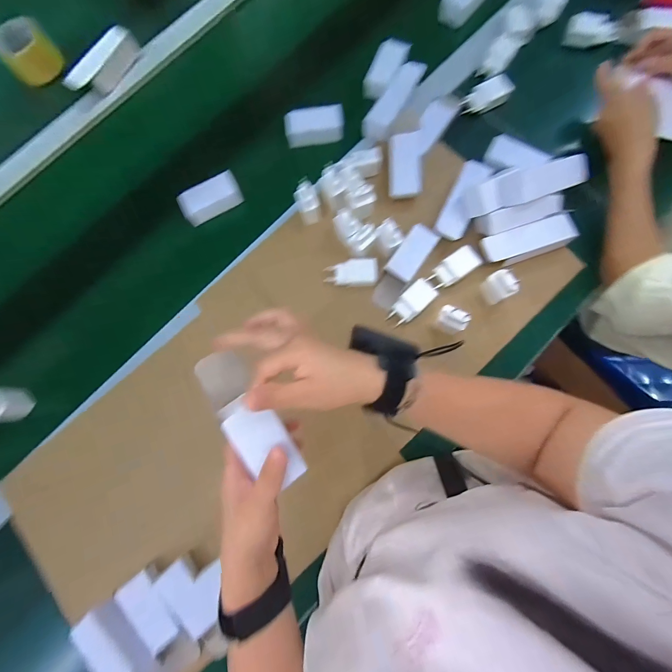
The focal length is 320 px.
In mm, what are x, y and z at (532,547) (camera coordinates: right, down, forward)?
(105, 113, 172)

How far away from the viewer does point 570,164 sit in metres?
0.483

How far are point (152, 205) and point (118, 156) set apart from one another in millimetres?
96

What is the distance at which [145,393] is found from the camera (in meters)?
0.523

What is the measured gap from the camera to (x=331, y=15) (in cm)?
64.4

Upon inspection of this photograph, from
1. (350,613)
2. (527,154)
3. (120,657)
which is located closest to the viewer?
(350,613)

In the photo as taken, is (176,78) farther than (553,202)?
Yes

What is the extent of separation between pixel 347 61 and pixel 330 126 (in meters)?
0.251

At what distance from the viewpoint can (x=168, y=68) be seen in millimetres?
628

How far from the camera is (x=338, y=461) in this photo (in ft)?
1.487

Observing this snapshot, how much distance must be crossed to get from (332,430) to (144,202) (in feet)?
1.916

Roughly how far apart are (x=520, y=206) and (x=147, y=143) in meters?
0.693

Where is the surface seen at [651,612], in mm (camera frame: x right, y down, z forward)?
(126, 110, 129)

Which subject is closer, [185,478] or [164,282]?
[185,478]

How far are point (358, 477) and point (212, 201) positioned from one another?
0.499 m

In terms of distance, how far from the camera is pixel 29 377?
76.0cm

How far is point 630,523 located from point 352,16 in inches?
34.58

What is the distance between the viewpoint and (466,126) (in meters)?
0.581

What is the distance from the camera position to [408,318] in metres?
0.491

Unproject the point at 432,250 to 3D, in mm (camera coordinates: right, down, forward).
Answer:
(148, -132, 494)

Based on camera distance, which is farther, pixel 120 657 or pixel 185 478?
pixel 185 478

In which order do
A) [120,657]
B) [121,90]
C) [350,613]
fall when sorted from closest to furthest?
[350,613]
[120,657]
[121,90]

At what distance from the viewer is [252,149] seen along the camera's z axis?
0.748m
